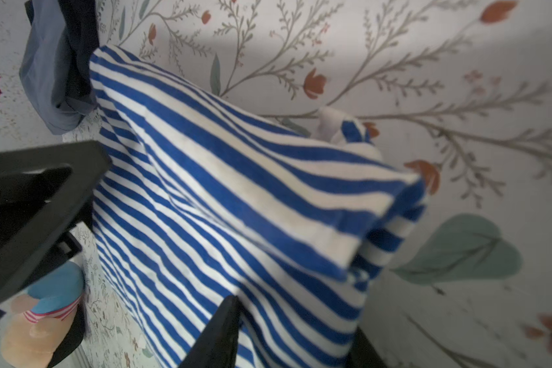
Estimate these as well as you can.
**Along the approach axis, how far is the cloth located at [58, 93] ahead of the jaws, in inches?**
8.5 inches

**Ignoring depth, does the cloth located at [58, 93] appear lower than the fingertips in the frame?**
no

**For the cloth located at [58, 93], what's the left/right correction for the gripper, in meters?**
0.269 meters left

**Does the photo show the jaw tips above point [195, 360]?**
yes

